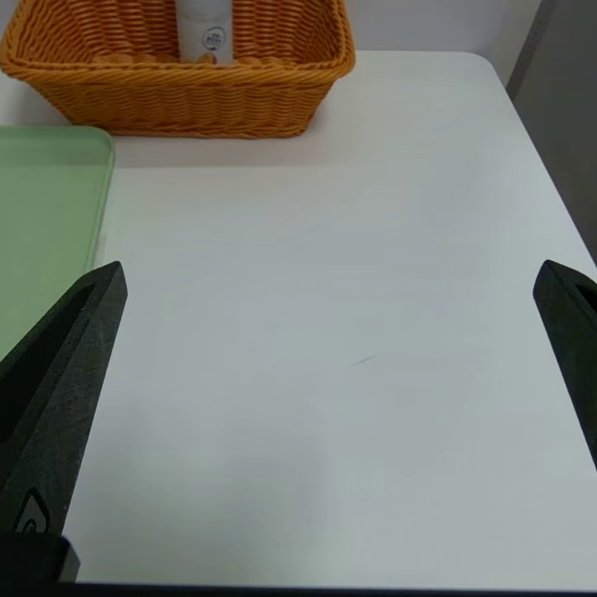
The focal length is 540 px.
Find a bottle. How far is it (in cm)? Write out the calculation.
Pixel: (201, 30)
Endpoints: (179, 32), (232, 31)
Apparent span = sqrt((232 - 179)^2 + (32 - 31)^2) = 53 px
Physical span: about 4.8 cm
Depth = focal length * physical span / apparent span = 540 * 4.8 / 53 = 48.9 cm
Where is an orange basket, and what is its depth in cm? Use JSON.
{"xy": [91, 48], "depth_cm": 56.7}
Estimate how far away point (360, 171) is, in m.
0.490
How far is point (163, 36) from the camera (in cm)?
56.9
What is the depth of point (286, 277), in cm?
41.3
